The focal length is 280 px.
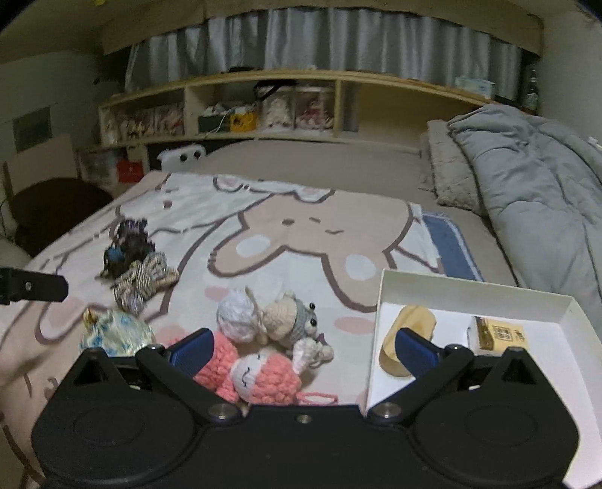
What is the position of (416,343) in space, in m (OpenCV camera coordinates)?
(0.045, 0.034, 0.105)

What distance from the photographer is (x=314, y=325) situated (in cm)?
26.8

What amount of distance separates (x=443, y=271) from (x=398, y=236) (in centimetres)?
10.9

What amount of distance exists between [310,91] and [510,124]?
808mm

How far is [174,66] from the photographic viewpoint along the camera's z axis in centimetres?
123.6

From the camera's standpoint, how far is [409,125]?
1.152 metres

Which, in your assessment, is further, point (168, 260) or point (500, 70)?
point (500, 70)

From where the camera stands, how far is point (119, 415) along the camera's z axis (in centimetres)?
4.5

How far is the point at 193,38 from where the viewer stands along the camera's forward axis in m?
1.126

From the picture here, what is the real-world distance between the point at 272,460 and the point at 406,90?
1.395 m

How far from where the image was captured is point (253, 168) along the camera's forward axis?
30.85 inches

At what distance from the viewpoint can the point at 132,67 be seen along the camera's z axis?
1.245 meters

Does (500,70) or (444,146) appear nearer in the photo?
(444,146)

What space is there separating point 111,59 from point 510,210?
2.987 m

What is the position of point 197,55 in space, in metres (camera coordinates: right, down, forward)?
(-0.628, -1.182, 1.194)

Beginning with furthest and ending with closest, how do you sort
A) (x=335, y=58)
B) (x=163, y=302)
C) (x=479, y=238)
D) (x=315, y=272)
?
(x=335, y=58), (x=479, y=238), (x=315, y=272), (x=163, y=302)

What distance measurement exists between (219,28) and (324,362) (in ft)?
5.452

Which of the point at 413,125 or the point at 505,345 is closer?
the point at 505,345

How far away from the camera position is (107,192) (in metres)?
1.005

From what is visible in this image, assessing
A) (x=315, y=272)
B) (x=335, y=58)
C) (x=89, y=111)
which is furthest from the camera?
(x=89, y=111)

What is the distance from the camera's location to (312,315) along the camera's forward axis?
0.279 metres

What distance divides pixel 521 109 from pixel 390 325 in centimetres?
125.5

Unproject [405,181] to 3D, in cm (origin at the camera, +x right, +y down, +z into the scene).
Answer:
(29.6, -24.1, 79.2)
